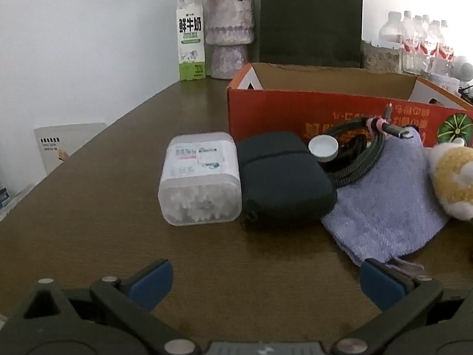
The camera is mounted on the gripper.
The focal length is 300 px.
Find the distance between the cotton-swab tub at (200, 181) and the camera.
Estimated at 21.6 centimetres.
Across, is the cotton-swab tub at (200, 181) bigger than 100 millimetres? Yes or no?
no
